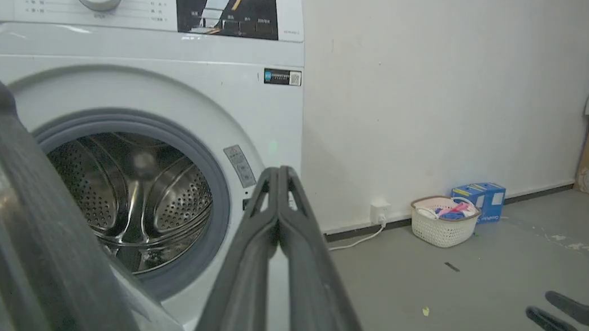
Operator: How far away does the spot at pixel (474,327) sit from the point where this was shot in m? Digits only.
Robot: 0.84
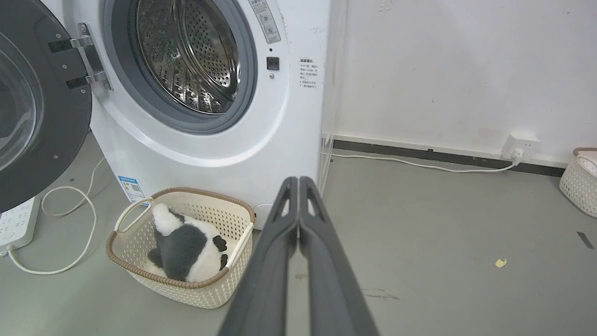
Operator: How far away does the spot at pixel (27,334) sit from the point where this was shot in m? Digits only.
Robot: 0.48
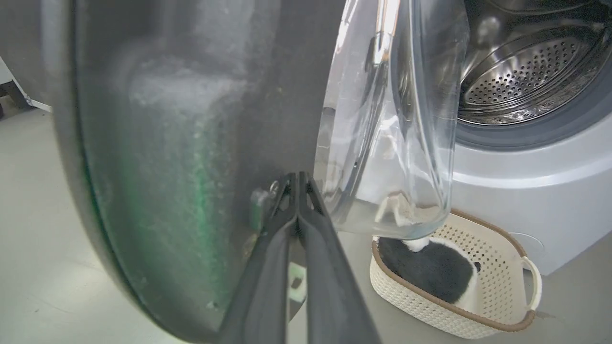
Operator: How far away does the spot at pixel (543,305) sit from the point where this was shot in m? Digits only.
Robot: 0.51
